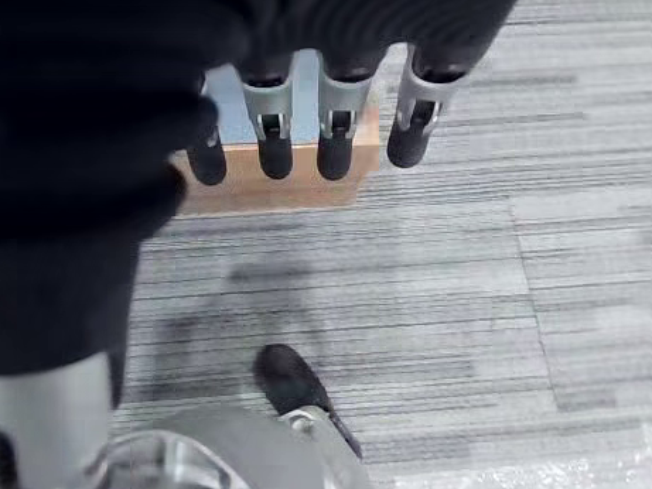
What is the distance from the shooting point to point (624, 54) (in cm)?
78.2

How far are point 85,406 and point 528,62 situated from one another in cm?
81.8

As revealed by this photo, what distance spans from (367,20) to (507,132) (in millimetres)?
703

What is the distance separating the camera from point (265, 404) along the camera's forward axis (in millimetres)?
566

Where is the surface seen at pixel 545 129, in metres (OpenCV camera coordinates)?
(0.326, -0.175, 0.724)

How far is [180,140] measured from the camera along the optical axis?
0.061 metres

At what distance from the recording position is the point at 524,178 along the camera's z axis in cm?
69.7

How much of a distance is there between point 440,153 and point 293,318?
0.329m

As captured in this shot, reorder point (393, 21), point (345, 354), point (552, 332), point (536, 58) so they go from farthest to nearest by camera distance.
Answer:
1. point (536, 58)
2. point (552, 332)
3. point (345, 354)
4. point (393, 21)

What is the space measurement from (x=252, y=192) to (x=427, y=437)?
14.80 inches

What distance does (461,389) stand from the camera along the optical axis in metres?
0.605

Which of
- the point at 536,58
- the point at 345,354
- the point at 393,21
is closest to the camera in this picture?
the point at 393,21

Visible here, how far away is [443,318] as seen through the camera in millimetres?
625

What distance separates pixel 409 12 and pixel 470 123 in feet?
2.228

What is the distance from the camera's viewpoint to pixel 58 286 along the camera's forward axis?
0.063m

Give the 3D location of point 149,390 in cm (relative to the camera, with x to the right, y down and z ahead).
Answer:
(-22.3, 18.5, 54.4)

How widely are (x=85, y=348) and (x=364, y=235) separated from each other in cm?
56.7

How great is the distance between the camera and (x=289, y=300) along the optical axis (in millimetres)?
601

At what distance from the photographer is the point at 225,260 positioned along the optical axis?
1.967 ft

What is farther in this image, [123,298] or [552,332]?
[552,332]

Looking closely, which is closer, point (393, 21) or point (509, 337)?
point (393, 21)

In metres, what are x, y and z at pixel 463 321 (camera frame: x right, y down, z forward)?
(0.180, 0.103, 0.629)

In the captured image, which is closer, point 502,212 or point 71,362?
point 71,362
